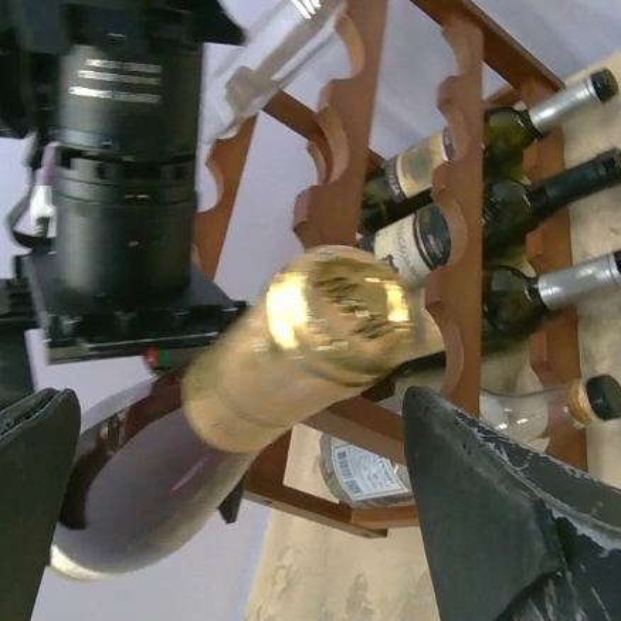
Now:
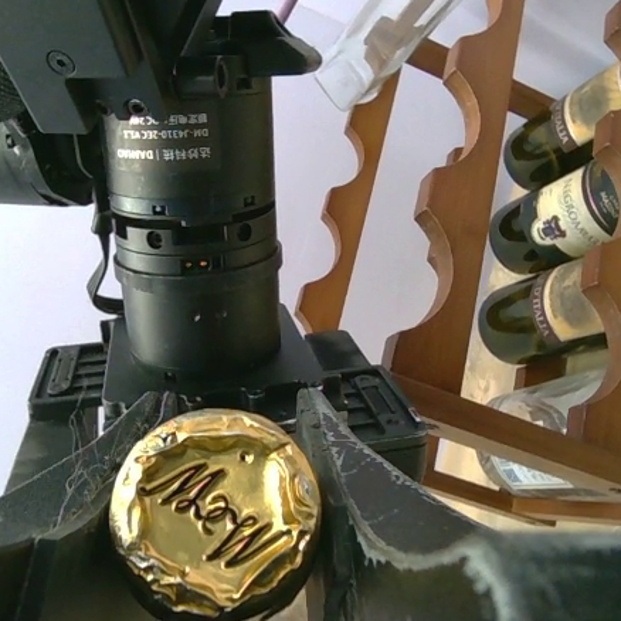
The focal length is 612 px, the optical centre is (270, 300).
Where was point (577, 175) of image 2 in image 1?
[409, 220]
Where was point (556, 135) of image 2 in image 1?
[388, 187]
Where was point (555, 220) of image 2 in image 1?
[389, 258]
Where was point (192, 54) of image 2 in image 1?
[157, 17]
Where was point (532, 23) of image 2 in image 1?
hidden
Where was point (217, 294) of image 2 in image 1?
moved
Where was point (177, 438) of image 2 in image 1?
moved
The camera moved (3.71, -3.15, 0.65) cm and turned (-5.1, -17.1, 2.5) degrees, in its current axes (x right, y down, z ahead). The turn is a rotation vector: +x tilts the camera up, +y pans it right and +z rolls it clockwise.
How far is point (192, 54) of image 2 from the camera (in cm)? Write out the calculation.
Match in image 1: (157, 17)
Lens distortion: small
Corrected for the turn = (157, 17) rotated by (5.1, 17.1, -2.5) degrees = (326, -47)
Parallax in x = 326 - 192 = 134 px
Pixels from centre = 326 - 270 = 56 px
Depth = (focal length · move right - pixels from centre · move ahead) / parallax = (612 · 3.71 - 56 · 0.65) / 134 = (2270.52 - 36.4) / 134 = 2234.12 / 134 = 16.7 cm
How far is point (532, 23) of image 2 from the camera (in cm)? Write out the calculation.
Match in image 1: hidden, so can't triangulate
Depth by eye ≈ 67.6 cm
